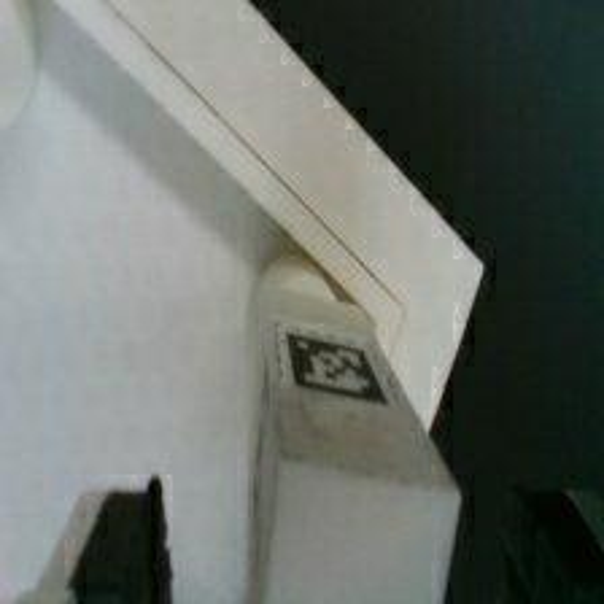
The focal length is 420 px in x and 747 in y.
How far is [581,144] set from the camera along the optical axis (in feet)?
0.572

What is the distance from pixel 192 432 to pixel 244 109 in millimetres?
75

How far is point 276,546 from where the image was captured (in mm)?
64

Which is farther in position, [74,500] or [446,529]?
[74,500]

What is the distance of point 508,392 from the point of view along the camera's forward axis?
7.20 inches

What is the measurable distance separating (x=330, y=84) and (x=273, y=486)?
0.363ft

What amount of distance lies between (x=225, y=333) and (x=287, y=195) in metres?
0.046

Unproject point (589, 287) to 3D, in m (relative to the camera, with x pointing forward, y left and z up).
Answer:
(0.183, -0.121, 0.002)

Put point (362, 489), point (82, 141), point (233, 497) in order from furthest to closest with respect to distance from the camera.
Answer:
point (233, 497) > point (82, 141) > point (362, 489)

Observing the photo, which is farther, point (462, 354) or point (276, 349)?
point (462, 354)

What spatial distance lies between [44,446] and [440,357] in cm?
14.3

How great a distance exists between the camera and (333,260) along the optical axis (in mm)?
136

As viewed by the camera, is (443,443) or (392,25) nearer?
(392,25)

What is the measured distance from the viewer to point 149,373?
0.158 metres

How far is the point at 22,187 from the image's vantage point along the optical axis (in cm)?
14.5

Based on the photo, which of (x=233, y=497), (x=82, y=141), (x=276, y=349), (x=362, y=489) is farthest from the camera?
(x=233, y=497)

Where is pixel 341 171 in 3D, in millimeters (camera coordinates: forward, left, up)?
(132, -11, 22)

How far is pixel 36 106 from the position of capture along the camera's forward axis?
142 millimetres

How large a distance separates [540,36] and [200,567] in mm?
178

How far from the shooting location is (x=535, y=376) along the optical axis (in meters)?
0.184

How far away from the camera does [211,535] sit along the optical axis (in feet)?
0.554

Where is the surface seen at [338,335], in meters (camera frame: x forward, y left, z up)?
(0.111, -0.008, -0.006)

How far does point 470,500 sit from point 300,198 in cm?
11.4
